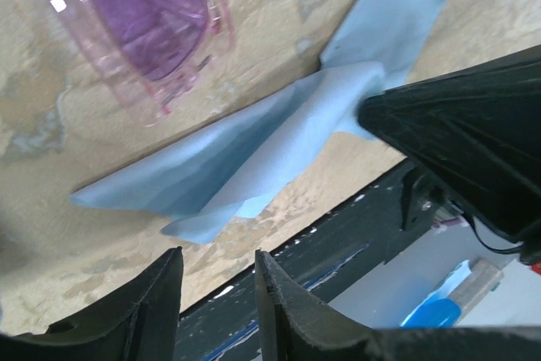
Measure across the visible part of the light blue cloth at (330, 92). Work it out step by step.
Physical span ≈ 16.8 cm
Edges: (153, 212), (433, 23)
Span in pixels = √((433 - 153)² + (212 - 23)²) = 338 px
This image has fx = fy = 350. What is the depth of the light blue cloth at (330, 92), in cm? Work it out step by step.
Distance from the camera = focal length × physical span / span in pixels = 350 × 16.8 / 338 = 17.4 cm
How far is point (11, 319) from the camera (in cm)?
14.9
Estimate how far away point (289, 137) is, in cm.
14.5
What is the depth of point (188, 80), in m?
0.13
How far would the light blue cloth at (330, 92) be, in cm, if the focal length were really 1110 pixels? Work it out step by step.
Distance from the camera = focal length × physical span / span in pixels = 1110 × 16.8 / 338 = 55.2 cm
